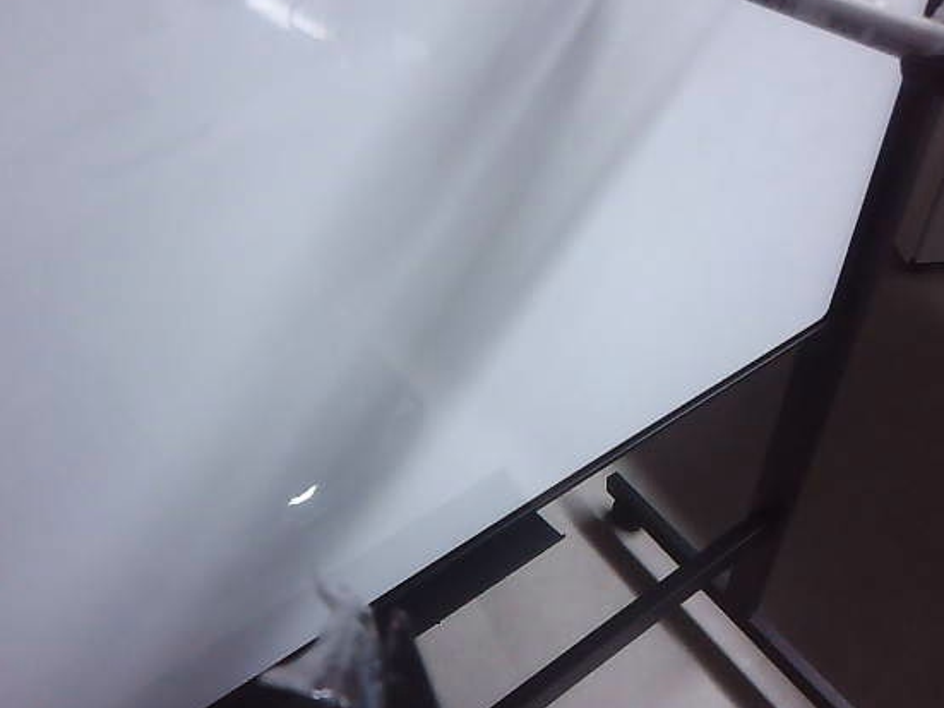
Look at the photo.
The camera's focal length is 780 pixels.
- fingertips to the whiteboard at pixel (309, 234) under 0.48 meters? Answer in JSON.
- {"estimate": true}
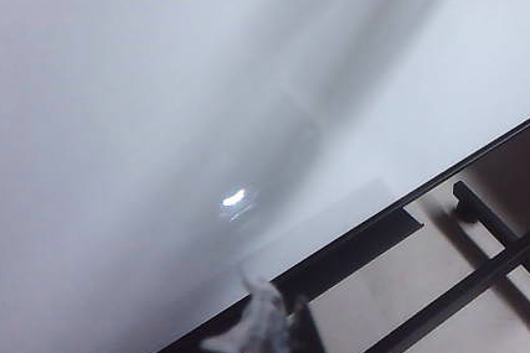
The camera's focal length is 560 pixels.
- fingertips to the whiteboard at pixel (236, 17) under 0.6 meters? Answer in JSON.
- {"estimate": true}
